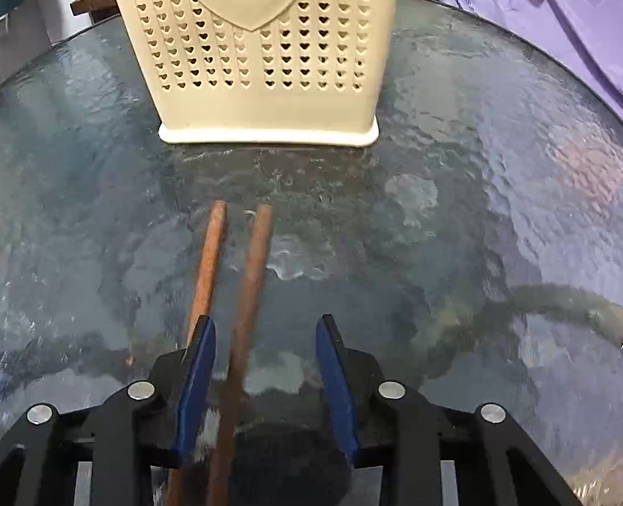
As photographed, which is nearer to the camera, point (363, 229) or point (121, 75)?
point (363, 229)

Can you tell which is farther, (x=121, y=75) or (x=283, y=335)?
(x=121, y=75)

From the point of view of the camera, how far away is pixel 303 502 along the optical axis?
98mm

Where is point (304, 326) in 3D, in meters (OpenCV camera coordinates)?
(-0.003, 0.029, 0.135)

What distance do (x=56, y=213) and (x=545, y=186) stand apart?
0.989 feet

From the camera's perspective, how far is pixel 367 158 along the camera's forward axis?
0.189m

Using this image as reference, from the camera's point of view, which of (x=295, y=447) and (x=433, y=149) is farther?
(x=433, y=149)

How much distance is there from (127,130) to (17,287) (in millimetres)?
128

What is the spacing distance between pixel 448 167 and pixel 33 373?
241 millimetres

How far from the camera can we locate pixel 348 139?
18.9cm

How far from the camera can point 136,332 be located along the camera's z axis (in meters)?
0.129

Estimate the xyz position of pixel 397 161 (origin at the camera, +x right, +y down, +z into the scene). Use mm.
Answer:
(50, -51, 189)

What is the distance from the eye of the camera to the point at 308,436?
4.41 inches

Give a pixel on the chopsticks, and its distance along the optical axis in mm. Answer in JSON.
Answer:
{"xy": [253, 277], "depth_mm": 146}

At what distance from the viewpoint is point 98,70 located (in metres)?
0.261

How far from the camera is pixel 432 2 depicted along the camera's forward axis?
15.62 inches

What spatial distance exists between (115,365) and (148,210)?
0.267ft

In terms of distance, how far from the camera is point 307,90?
16.5 centimetres

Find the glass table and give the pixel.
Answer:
[520,164]

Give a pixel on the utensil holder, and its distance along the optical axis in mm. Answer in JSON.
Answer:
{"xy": [259, 11], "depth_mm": 124}
